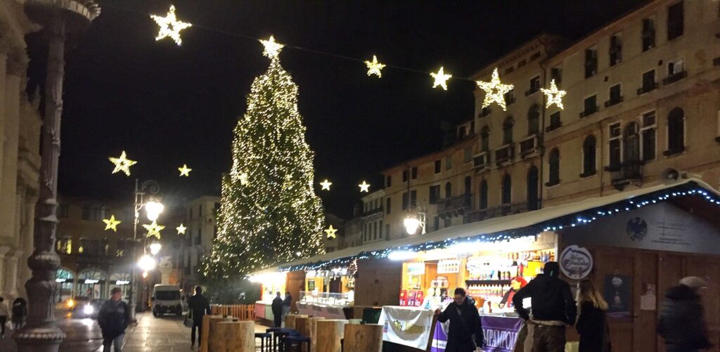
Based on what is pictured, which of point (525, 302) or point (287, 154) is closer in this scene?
point (525, 302)

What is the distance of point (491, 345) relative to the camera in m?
12.2

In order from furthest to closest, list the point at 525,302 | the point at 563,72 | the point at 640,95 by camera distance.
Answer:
the point at 563,72
the point at 640,95
the point at 525,302

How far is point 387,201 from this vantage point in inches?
2680

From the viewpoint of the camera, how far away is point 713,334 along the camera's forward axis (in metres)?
12.2

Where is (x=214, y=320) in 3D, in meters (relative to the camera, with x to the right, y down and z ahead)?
(-2.77, 2.75, 13.38)

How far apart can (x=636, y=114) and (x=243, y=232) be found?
68.9ft

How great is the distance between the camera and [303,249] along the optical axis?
129 feet

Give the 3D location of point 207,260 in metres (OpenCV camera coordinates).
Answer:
(-8.92, 4.94, 41.12)

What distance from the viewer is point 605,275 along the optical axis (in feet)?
38.3

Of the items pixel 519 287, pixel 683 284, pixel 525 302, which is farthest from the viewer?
pixel 519 287

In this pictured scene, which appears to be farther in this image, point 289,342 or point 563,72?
point 563,72

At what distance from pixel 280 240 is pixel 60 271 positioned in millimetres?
42591

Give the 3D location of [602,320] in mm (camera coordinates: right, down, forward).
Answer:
(3247, 1932, 9406)

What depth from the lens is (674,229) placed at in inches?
480

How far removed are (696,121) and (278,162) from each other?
20955mm

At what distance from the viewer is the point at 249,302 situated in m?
39.9

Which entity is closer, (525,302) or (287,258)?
(525,302)

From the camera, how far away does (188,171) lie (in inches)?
1046

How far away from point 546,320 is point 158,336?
1801 centimetres

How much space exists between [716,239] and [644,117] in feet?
67.0

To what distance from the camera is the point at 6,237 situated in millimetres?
29281

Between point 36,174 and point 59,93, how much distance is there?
1442 inches
